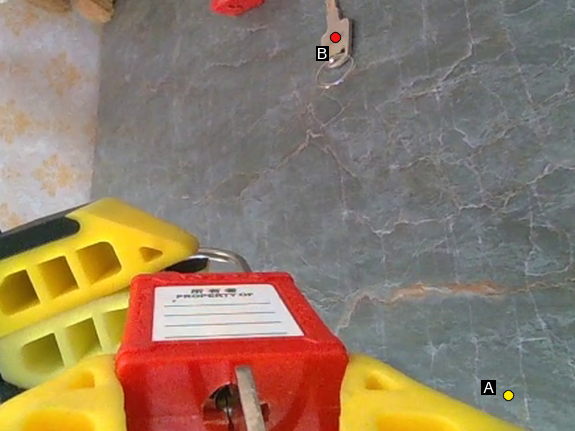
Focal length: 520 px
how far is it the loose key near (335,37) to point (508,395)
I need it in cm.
18.4 cm
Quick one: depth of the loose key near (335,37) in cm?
27.2 cm
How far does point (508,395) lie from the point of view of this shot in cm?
19.9 cm
